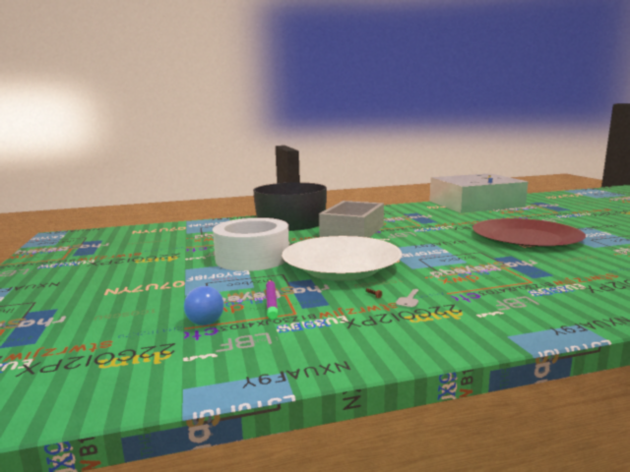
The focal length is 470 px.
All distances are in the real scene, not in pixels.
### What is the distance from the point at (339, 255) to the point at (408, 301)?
18 cm.

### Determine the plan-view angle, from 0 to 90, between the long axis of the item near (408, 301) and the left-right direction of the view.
63 deg.

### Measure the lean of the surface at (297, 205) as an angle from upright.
3 deg.

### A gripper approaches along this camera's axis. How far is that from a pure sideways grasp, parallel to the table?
16 deg.

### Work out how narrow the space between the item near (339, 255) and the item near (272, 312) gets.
3 cm.

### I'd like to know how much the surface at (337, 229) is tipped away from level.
90 deg.

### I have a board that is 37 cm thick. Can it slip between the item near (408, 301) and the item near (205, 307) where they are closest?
No.

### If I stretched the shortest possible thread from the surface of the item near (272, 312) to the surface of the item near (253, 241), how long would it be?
6 cm.

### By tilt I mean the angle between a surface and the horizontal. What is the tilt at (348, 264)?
0 deg.

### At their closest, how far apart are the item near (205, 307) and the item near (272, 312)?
5 cm.

